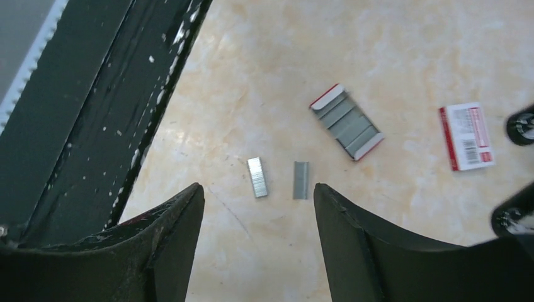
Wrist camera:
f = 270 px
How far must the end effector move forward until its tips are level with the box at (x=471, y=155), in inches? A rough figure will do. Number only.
4

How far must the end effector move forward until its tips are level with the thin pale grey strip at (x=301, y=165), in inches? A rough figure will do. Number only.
3

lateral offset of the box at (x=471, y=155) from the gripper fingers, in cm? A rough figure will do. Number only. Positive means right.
+21

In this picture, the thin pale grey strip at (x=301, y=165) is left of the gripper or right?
right

